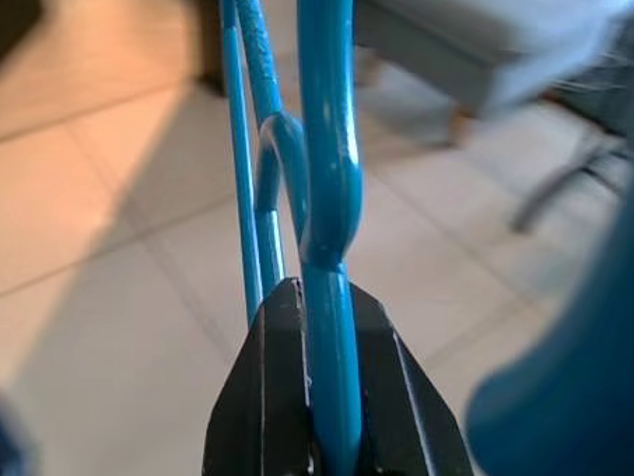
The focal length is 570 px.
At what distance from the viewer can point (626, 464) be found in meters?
0.081

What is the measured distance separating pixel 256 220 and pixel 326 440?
71mm

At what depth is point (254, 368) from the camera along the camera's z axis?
0.076 metres

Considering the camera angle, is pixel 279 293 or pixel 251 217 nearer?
pixel 279 293

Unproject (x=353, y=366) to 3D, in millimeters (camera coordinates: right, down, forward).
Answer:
(4, 16, 70)

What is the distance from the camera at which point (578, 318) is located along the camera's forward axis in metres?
0.080

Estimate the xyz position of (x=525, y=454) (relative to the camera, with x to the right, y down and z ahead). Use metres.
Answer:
(0.029, 0.031, 0.084)

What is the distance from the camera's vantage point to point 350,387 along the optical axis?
2.73 inches

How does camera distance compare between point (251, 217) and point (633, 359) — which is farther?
point (251, 217)

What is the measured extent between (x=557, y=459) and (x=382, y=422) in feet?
0.099

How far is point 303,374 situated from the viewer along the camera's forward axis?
75mm

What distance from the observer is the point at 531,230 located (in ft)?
3.681

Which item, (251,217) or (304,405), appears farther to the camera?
(251,217)

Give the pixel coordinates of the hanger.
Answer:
[325,132]

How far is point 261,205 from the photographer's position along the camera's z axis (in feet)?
0.417

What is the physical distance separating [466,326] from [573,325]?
0.929 m

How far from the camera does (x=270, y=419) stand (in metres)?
0.068
